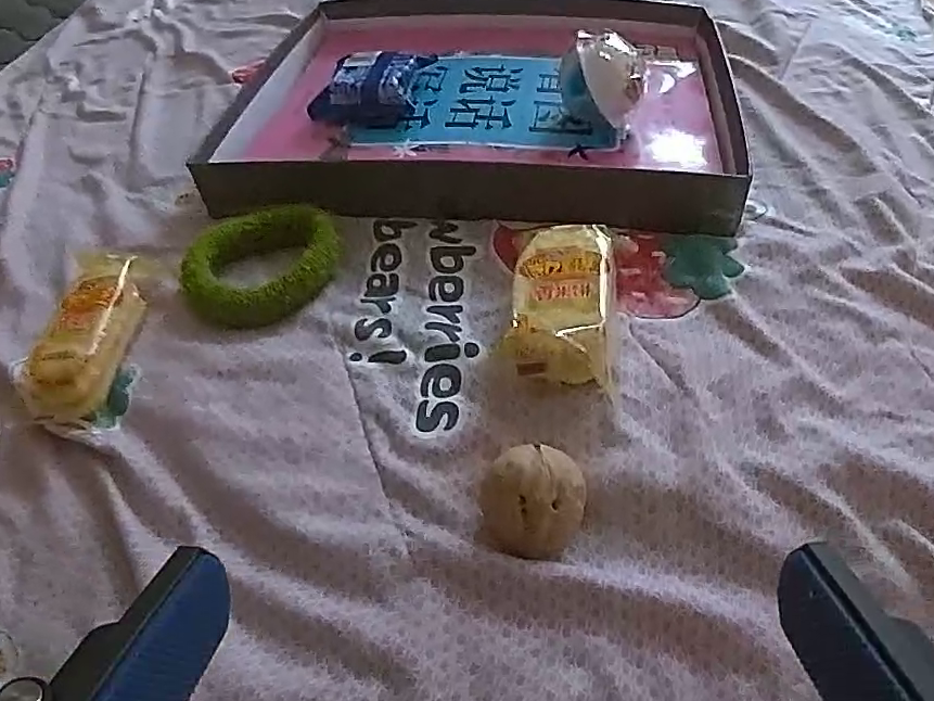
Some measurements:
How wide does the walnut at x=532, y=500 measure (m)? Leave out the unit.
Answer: 0.034
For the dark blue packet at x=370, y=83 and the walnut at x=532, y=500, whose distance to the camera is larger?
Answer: dark blue packet
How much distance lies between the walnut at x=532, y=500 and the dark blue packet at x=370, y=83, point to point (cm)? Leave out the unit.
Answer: 29.8
